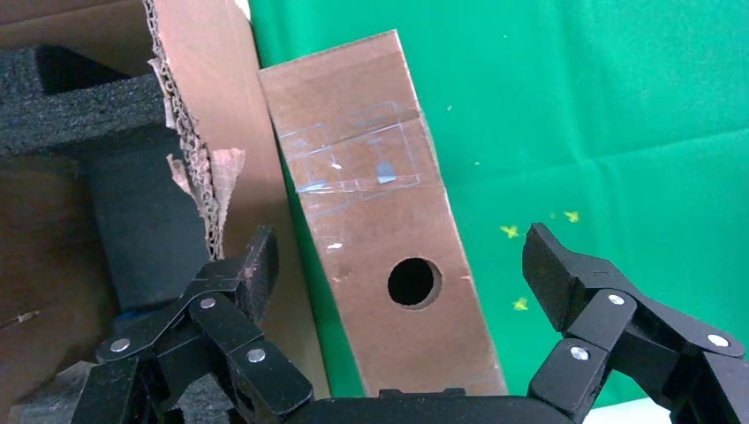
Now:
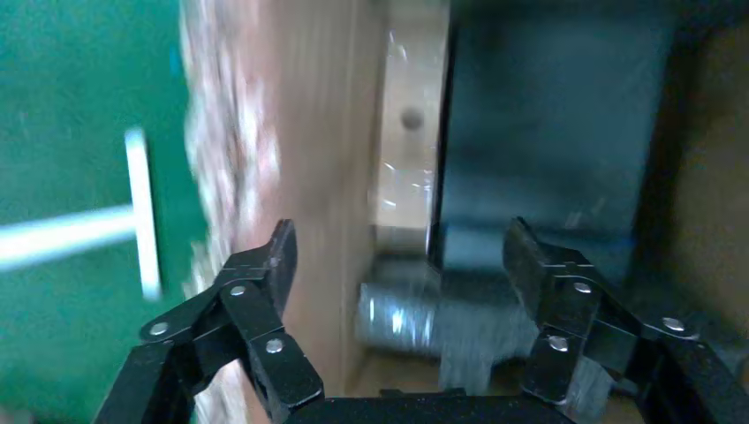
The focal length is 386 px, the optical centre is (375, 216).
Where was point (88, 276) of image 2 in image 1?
out of view
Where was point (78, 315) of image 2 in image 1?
out of view
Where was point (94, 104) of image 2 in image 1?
out of view
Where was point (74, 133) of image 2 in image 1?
out of view
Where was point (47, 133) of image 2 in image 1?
out of view
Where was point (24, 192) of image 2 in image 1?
out of view
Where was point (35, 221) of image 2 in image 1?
out of view
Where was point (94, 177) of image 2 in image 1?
out of view
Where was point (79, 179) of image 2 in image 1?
out of view
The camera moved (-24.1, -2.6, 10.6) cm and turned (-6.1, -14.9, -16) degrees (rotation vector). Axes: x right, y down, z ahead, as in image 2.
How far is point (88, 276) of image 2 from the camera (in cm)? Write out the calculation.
In image 1: out of view, so can't triangulate
Estimated depth ≈ 47.0 cm
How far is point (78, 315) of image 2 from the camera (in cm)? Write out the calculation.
In image 1: out of view, so can't triangulate
Estimated depth ≈ 49.0 cm
